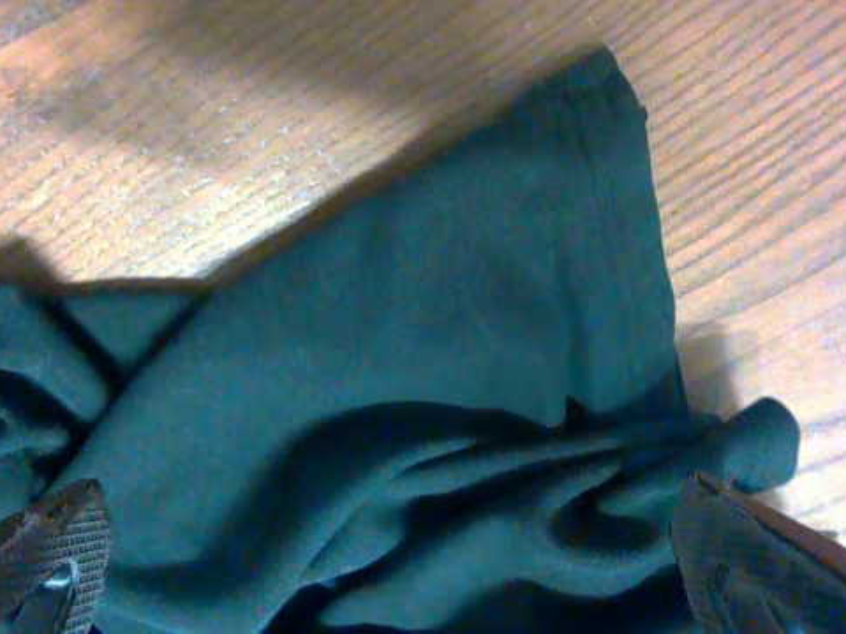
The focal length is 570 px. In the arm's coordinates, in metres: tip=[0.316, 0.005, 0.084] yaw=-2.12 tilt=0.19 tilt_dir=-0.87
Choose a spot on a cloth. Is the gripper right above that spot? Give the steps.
Cloth: at (388, 439)
Spot straight below the gripper: (370, 358)
Offset right in the image ≈ 0.005 m
Offset up in the image ≈ -0.027 m
Image right, in the arm's axes = (cos(yaw), sin(yaw)) = (cos(-2.12), sin(-2.12)) = (-0.522, -0.853)
Image up, in the arm's axes = (-sin(yaw), cos(yaw)) = (0.853, -0.522)
Move = offset right · image right + offset up · image up = 0.005 · (-0.522, -0.853) + (-0.027) · (0.853, -0.522) = (-0.026, 0.010) m
Target = tip + move = (0.316, 0.005) + (-0.026, 0.010) = (0.290, 0.015) m
Distance to move = √((-0.026)² + 0.010²) = 0.028 m
Lined up (within 0.02 m)? 0.028 ≥ 0.02, so no
